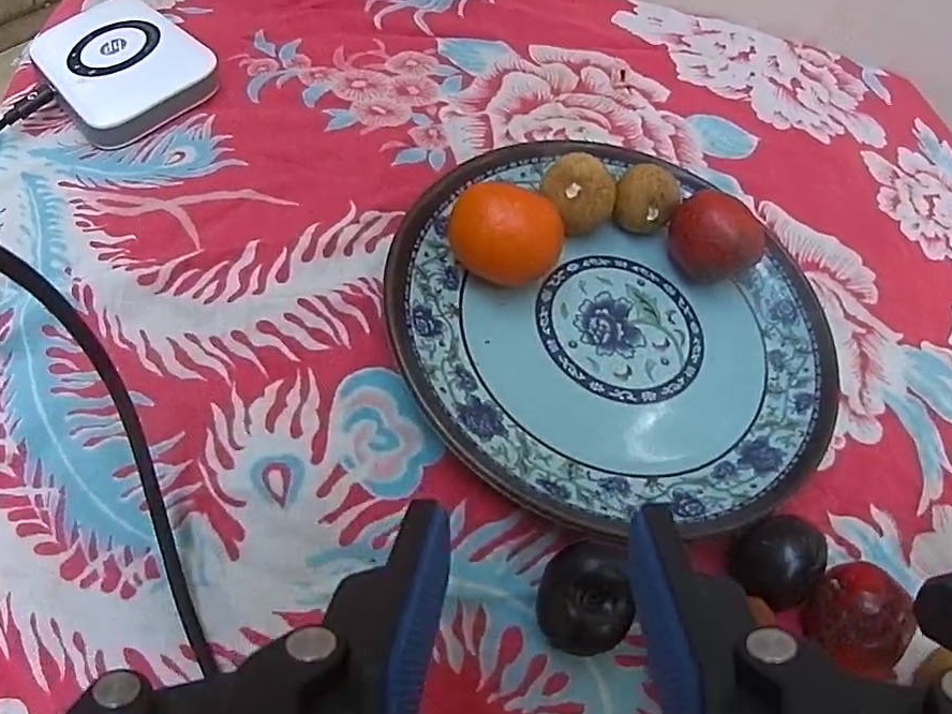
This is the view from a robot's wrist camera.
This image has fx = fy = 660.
### For a viewer looking at a mirror reflection of this photo, which item sits on the right-hand side, the orange @ (505, 231) or the wrinkled red fruit @ (857, 612)?
the orange

### If I crop a thin strip at a time from the left side, which of the orange @ (505, 231) or the wrinkled red fruit @ (857, 612) stays in the picture longer?
the wrinkled red fruit

### In top-left-origin pixel coordinates, would checking whether the y of the orange @ (505, 231) exceeds the y of the wrinkled red fruit @ (857, 612) return true?
no

